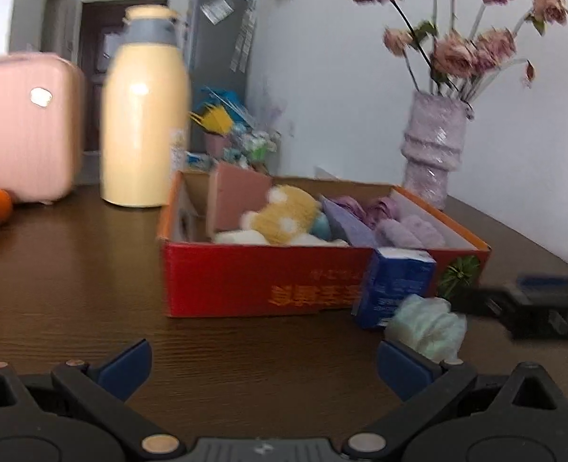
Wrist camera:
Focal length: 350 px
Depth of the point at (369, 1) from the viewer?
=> roughly 44.5 cm
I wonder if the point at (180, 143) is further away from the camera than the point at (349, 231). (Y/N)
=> Y
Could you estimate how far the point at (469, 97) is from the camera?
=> roughly 61.2 cm
